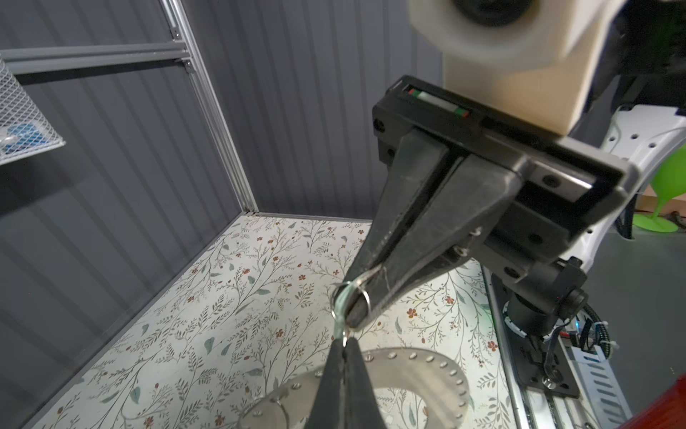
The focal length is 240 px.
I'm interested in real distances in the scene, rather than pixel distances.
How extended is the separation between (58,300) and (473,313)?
2.460 ft

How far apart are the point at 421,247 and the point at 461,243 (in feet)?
0.120

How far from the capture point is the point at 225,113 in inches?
28.15

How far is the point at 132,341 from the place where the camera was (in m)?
0.479

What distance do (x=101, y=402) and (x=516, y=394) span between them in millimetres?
645

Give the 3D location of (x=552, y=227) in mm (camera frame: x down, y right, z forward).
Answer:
(5, 85, 98)

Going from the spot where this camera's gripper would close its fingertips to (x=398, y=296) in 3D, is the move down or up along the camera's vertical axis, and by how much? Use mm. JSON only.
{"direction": "up", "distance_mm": 18}

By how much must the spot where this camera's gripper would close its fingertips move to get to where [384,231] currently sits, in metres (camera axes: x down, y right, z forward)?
(-0.044, 0.018, 0.004)

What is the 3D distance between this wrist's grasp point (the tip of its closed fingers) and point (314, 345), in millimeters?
373

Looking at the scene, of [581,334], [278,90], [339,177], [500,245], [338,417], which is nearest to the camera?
[338,417]

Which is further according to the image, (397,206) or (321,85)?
(321,85)

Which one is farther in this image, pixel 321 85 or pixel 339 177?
pixel 339 177

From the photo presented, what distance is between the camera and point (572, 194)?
89 millimetres

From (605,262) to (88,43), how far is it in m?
1.068

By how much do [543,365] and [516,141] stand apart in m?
0.392

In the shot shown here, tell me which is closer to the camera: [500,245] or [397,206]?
[397,206]

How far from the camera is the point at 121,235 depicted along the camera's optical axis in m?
0.522

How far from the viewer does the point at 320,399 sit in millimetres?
66

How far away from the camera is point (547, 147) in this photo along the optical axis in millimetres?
91

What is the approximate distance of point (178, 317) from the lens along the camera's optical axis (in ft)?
1.683

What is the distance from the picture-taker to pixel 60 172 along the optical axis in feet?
1.399

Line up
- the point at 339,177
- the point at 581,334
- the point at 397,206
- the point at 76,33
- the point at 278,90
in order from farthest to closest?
the point at 339,177
the point at 278,90
the point at 76,33
the point at 581,334
the point at 397,206

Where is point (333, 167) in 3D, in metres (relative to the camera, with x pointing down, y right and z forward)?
(-0.129, -0.028, 0.704)

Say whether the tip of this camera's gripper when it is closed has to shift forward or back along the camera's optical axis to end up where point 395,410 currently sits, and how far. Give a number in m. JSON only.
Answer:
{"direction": "forward", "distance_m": 0.242}

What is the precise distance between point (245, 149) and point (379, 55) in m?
0.475

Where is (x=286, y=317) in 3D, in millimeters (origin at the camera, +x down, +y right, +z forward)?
(190, -114, 478)

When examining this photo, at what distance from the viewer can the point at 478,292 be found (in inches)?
18.21
